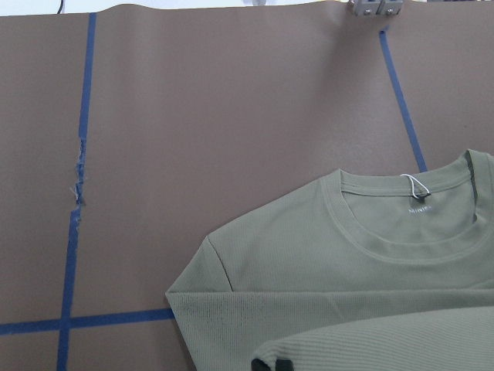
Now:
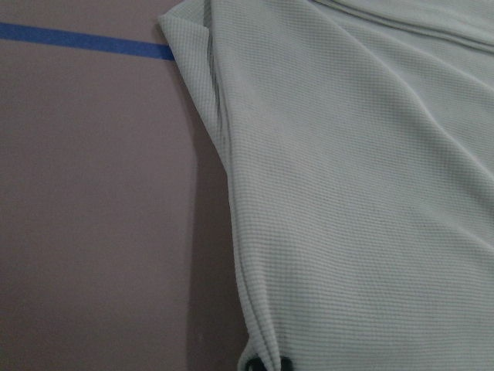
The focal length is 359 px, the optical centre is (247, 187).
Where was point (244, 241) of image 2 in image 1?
out of view
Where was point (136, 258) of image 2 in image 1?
out of view
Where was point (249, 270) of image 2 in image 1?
out of view
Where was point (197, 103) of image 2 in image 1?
[191, 345]
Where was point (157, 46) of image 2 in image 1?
[166, 310]
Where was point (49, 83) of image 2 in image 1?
[110, 347]
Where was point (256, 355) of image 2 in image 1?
out of view
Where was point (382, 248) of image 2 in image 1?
out of view
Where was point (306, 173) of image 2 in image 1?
out of view
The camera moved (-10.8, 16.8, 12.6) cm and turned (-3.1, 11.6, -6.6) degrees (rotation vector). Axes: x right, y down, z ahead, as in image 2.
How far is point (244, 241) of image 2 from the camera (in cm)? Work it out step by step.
Same point in image 1: out of view, so can't triangulate
Depth: about 16.3 cm
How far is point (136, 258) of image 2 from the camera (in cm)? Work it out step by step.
Same point in image 1: out of view, so can't triangulate
Depth: about 17.0 cm
